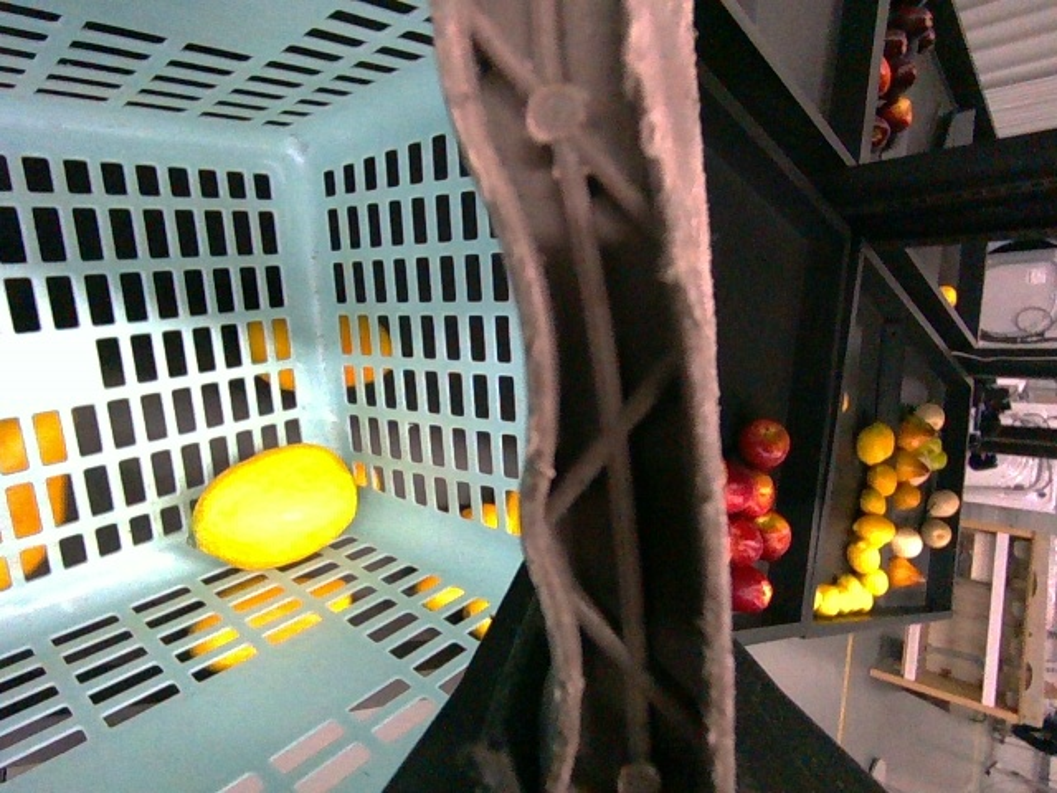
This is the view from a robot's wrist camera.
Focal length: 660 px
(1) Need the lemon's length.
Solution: 78 mm
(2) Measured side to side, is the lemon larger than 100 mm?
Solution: No
